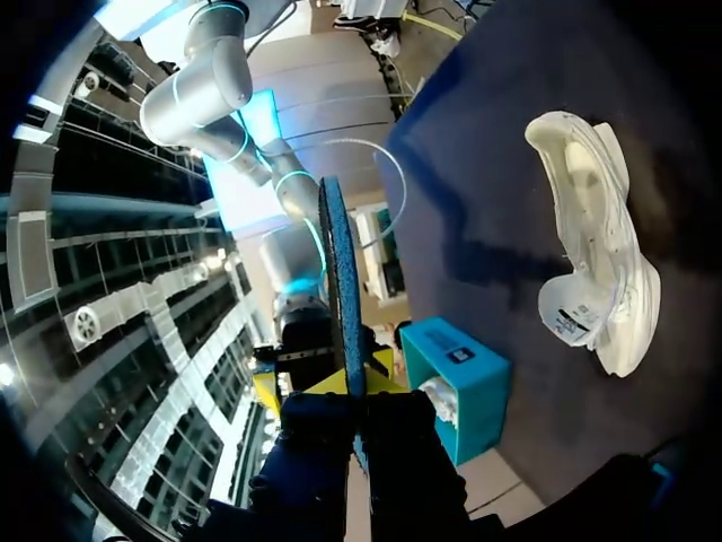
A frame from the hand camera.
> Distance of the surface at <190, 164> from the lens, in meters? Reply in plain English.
Relative to the camera, the surface at <190, 164> sits at a depth of 4.87 m.
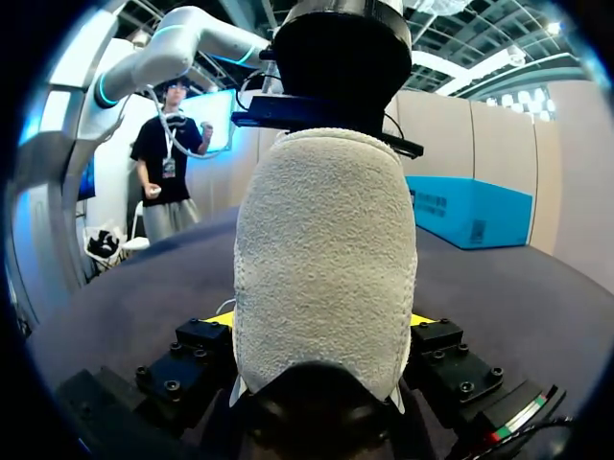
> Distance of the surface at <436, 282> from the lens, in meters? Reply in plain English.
Relative to the camera, the surface at <436, 282> sits at a depth of 0.22 m.
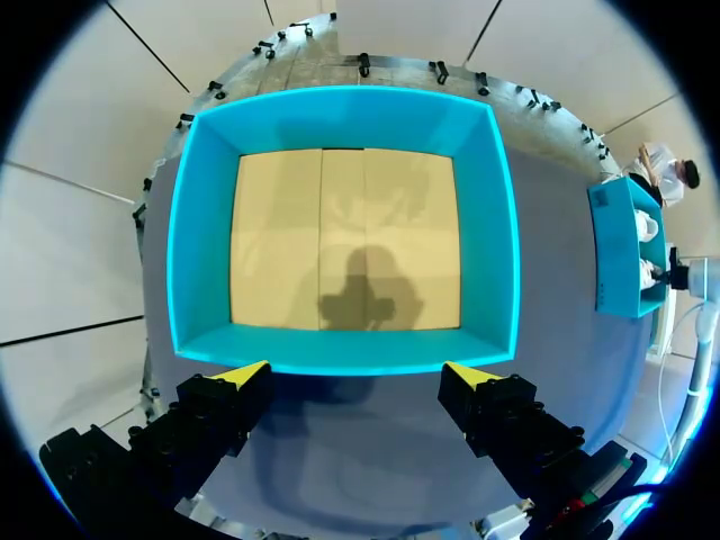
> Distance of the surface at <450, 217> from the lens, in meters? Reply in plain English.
Relative to the camera, the surface at <450, 217> sits at a depth of 0.34 m.
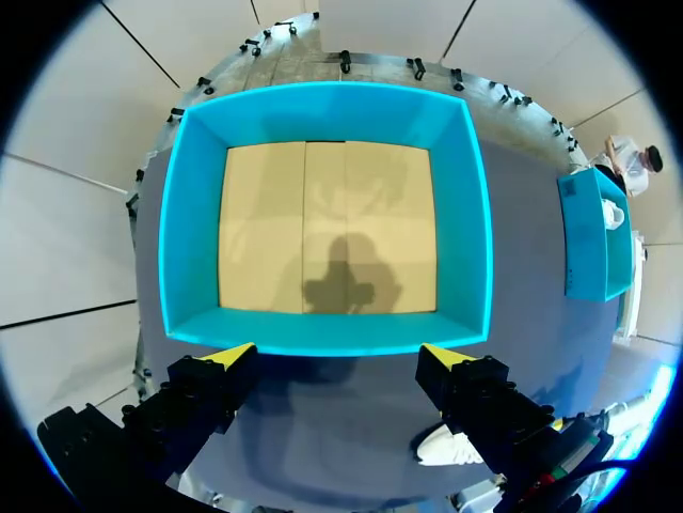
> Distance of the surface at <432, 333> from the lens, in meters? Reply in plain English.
Relative to the camera, the surface at <432, 333> sits at a depth of 0.23 m.
